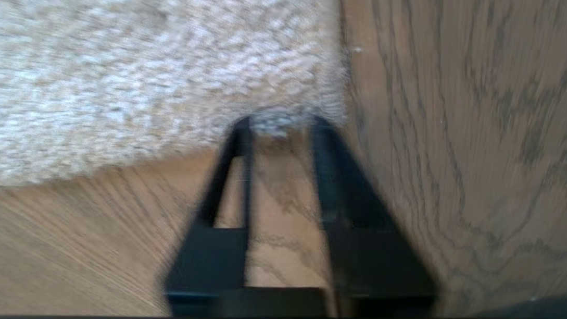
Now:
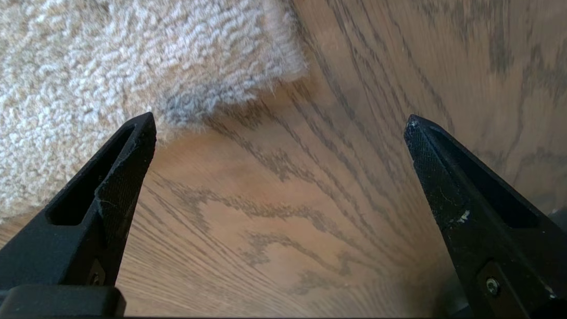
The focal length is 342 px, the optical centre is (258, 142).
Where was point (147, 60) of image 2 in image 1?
[190, 77]
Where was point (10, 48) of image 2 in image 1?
[54, 31]
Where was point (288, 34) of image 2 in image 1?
[336, 86]
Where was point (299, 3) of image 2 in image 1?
[355, 58]
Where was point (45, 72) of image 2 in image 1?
[85, 62]
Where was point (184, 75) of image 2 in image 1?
[223, 100]
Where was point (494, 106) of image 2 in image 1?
[509, 192]
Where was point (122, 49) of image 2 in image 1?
[168, 60]
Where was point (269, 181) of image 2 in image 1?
[271, 211]
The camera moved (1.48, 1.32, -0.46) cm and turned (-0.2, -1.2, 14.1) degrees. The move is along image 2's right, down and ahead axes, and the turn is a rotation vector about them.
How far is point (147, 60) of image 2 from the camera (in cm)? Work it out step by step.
In image 1: (190, 77)
Lens distortion: small
Corrected for the turn = (190, 77) rotated by (0.2, 1.2, -14.1) degrees = (183, 94)
Disparity in x = 183 - 147 = 36 px
Pixels from centre = 183 - 258 = -75 px
Depth = (focal length * move right - pixels from centre * move ahead) / disparity = (342 * 1.48 - (-75) * (-0.46)) / 36 = (506.16 - 34.5) / 36 = 471.66 / 36 = 13.1 cm
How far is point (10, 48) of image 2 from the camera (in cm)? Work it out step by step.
In image 1: (54, 31)
Lens distortion: too large to triangulate
Depth: about 11.8 cm
